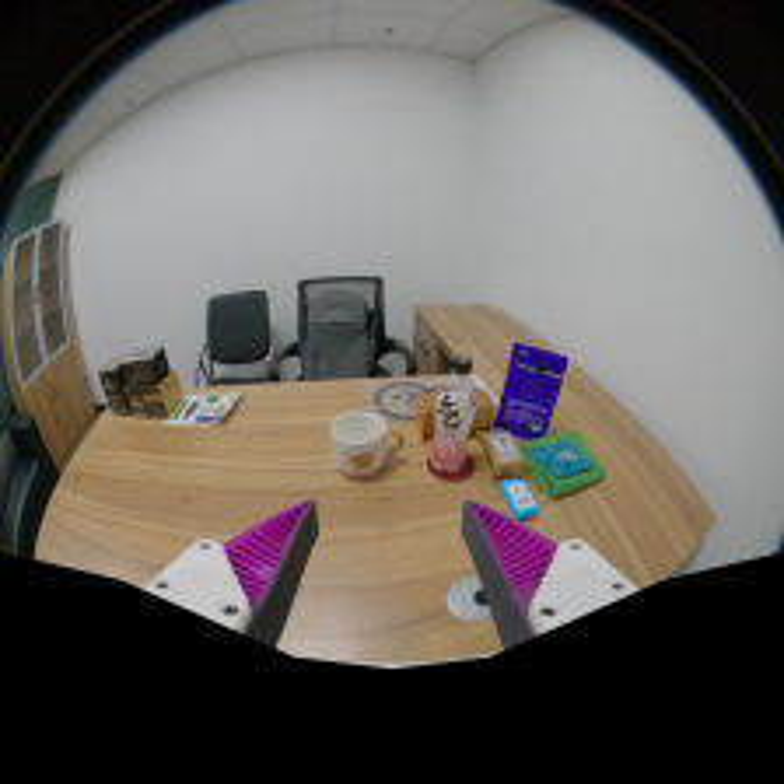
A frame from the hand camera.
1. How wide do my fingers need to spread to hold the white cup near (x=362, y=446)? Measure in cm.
10.8
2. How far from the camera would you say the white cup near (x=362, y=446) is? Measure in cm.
46.8
